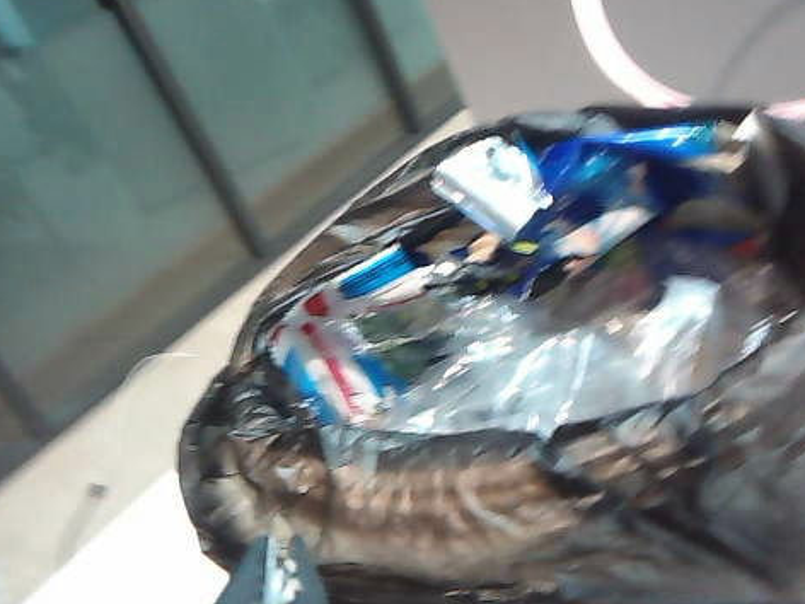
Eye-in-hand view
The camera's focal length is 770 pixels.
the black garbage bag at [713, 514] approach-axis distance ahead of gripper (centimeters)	7
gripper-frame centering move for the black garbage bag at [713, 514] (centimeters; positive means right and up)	[+10, -8]
